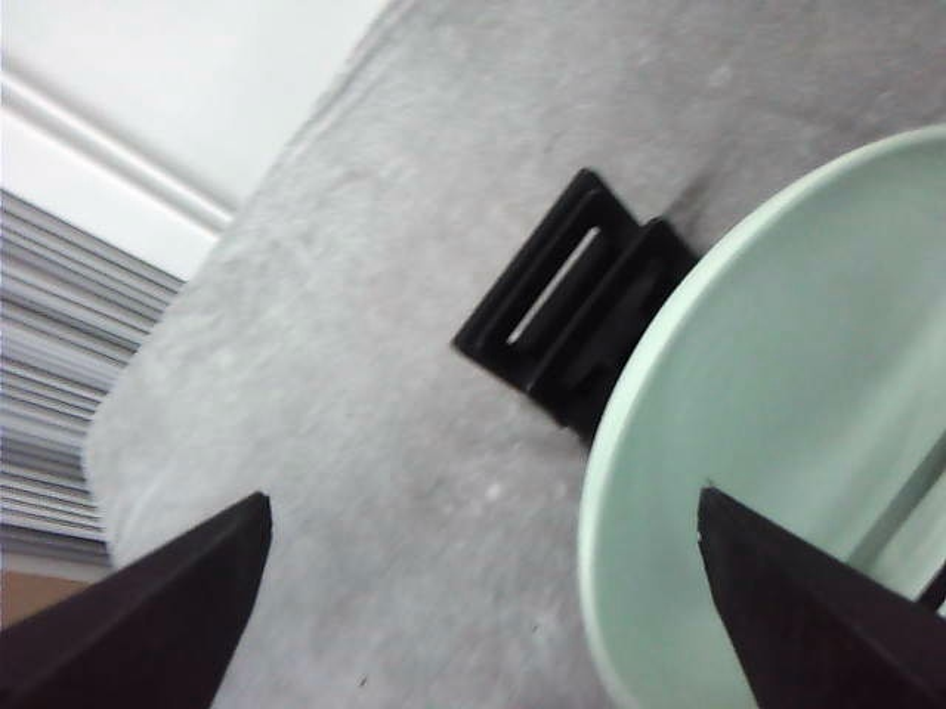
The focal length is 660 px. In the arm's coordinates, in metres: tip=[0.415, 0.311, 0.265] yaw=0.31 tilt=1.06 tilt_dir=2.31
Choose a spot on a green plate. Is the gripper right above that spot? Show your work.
Green plate: pixel (784, 383)
Spot straight below the gripper: (695, 603)
Error right in the image ~ 0.040 m
Error up in the image ~ 0.054 m
Image right, in the arm's axes = (cos(yaw), sin(yaw)) = (cos(0.31), sin(0.31)) = (0.952, 0.305)
Image up, in the arm's axes = (-sin(yaw), cos(yaw)) = (-0.305, 0.952)
Move = error right * image right + error up * image up = 0.040 * (0.952, 0.305) + 0.054 * (-0.305, 0.952) = (0.022, 0.064) m
Goal = tip + move = (0.415, 0.311) + (0.022, 0.064) = (0.437, 0.375) m
Length of the move = sqrt(0.022**2 + 0.064**2) = 0.068 m
Lined up (within 0.02 m)? 0.068 >= 0.02, so no
